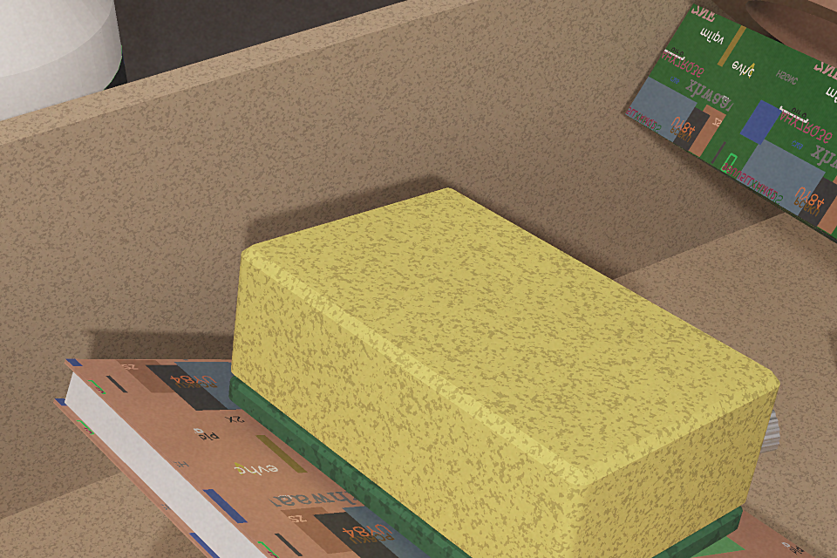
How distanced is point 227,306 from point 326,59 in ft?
0.246

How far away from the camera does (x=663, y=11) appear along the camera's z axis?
1.382 feet

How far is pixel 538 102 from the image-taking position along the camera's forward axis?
0.418m

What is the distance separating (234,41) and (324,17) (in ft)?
0.125

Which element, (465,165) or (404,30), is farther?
(465,165)

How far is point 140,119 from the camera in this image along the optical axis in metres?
0.357

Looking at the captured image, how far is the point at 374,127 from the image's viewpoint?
1.293 ft

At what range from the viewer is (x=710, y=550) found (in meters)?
0.353

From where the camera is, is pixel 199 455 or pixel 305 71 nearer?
pixel 199 455

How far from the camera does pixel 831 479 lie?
420 millimetres

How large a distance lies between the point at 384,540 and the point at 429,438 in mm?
26

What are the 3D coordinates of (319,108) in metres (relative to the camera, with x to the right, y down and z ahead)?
(-0.025, -0.043, 0.381)

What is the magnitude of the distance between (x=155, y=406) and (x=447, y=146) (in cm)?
12.2

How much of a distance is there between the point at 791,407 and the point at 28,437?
0.700 feet

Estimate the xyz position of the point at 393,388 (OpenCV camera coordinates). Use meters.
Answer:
(-0.005, 0.021, 0.296)

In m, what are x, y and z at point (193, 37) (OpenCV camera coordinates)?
(-0.088, -0.094, 0.594)

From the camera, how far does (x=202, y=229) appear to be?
0.386 m

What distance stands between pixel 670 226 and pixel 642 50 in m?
0.074

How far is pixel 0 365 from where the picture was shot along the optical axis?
0.380 metres

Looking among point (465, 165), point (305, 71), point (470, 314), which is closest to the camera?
point (470, 314)

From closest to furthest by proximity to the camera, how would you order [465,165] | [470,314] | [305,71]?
[470,314] < [305,71] < [465,165]

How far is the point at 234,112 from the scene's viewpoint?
1.210 feet

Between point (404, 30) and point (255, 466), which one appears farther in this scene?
point (404, 30)
